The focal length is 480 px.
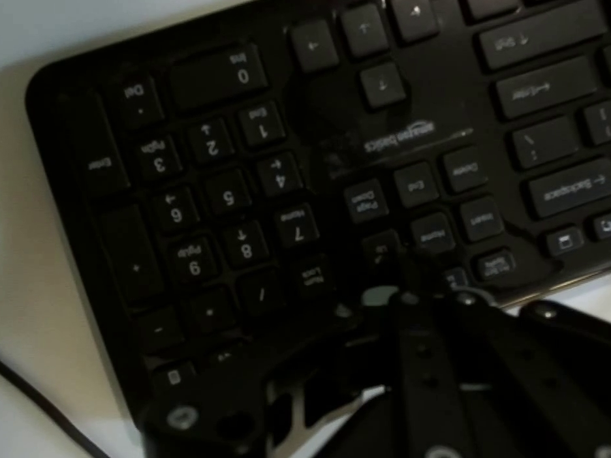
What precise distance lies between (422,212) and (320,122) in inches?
1.96

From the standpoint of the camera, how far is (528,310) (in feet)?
0.395

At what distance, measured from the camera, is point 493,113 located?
17.6 cm

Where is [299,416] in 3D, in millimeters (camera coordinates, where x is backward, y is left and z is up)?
(-112, 1, -44)

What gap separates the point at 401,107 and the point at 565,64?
63 millimetres

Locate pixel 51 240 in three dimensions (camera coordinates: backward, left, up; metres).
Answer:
(-0.187, 0.097, -0.004)

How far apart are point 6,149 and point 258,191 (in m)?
0.097

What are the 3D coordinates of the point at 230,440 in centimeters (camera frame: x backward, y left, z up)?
(-8.8, 1.4, -3.9)

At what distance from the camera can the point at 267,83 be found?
0.171m

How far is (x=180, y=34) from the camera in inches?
6.74

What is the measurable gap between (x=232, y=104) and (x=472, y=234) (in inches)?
3.91

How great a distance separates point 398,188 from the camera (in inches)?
6.81

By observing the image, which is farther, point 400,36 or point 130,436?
point 400,36

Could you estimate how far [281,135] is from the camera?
17.2cm

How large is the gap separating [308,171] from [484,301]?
0.078 meters

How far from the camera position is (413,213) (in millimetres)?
175

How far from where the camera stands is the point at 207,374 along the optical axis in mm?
98

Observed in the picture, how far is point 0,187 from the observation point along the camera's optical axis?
0.184m

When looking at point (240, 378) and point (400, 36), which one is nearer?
point (240, 378)

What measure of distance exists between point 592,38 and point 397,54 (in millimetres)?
74

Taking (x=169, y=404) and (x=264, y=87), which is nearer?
(x=169, y=404)
